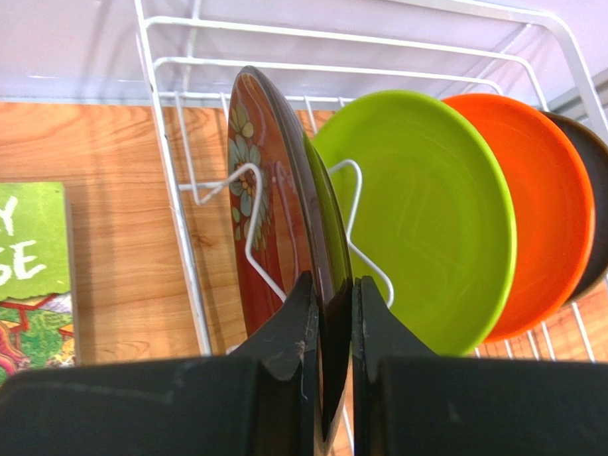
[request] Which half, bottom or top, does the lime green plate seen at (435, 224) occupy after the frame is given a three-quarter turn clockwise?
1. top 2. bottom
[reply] 1.
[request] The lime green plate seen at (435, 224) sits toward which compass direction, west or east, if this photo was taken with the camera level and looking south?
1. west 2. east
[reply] 1.
